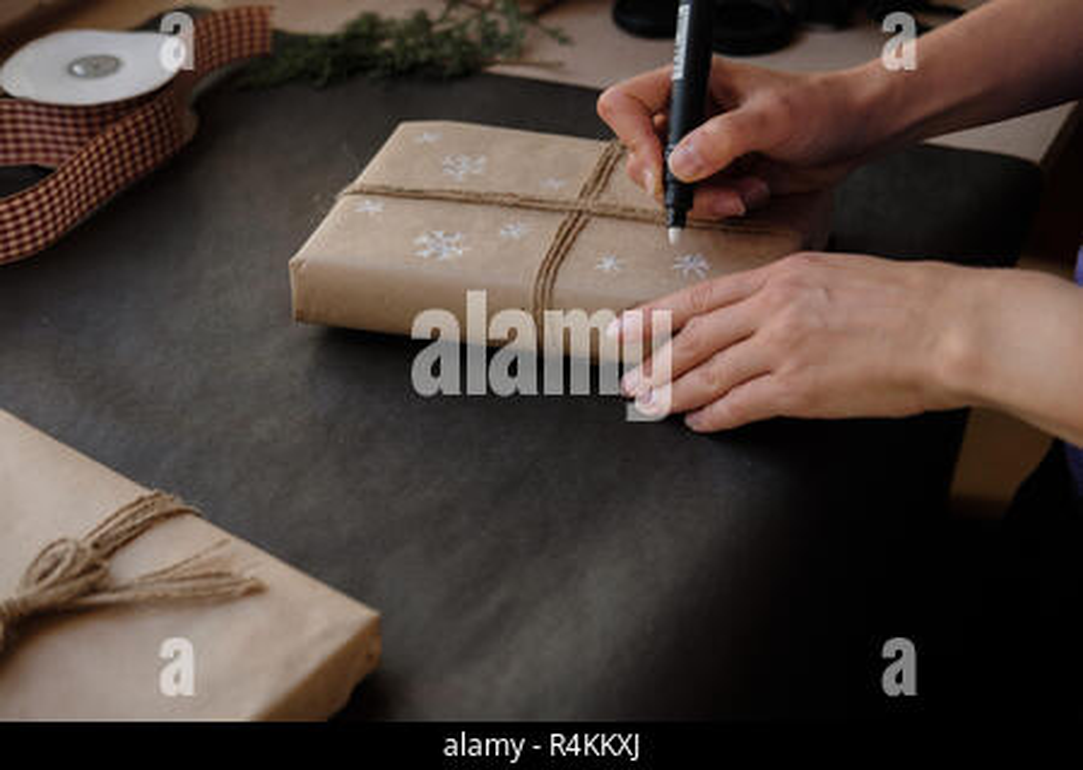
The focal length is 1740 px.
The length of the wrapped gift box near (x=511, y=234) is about two hundred sixty millimetres.
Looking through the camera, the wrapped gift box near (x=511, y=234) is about eight hundred seventy-seven millimetres away.
